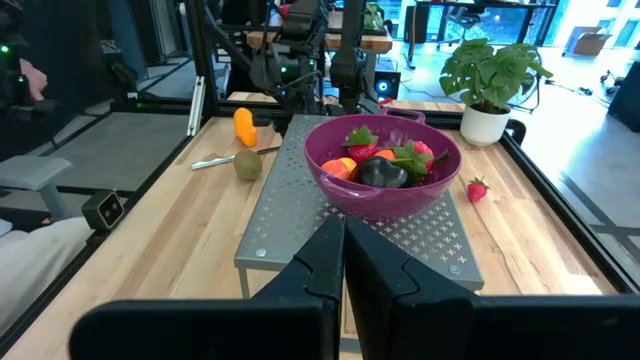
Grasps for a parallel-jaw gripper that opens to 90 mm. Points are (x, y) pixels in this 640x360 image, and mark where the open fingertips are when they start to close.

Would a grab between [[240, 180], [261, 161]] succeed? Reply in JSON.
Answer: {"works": true}

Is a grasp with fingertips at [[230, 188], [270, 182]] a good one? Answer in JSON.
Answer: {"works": false, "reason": "misses"}

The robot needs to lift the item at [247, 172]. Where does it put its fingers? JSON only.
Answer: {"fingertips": [[229, 171], [267, 167]]}

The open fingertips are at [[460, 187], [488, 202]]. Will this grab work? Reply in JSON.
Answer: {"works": true}

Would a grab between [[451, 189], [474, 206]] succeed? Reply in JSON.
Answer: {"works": false, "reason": "misses"}

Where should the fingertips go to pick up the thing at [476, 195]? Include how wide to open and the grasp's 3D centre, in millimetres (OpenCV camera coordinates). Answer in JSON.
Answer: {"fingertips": [[460, 189], [491, 199]], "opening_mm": 54, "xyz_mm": [284, 31, 586]}

